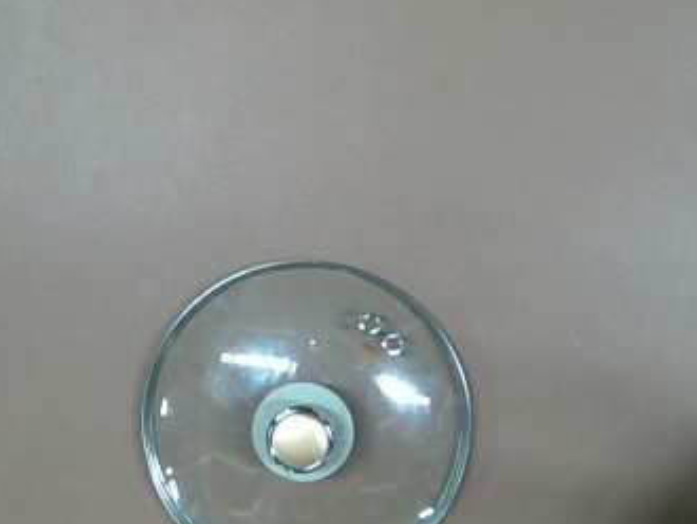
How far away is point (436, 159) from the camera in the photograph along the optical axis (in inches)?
23.38

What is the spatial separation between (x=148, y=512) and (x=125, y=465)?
0.129ft

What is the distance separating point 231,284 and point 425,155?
168 millimetres

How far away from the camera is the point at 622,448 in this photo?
0.598 m

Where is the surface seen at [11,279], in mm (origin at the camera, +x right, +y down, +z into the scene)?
(-251, 14, 594)

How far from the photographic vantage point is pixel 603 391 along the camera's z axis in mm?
598

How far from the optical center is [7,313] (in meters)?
0.595

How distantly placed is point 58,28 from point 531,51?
0.340 meters

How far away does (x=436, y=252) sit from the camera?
59.5cm

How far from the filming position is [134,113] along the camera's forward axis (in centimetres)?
59.2

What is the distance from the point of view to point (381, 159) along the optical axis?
1.948 ft

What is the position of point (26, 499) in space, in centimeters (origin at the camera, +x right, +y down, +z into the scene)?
(-24.4, 18.0, 59.7)

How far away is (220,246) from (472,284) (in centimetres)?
18.4

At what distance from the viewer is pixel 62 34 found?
1.939ft

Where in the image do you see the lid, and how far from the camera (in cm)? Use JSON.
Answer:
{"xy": [307, 419], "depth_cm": 54.3}
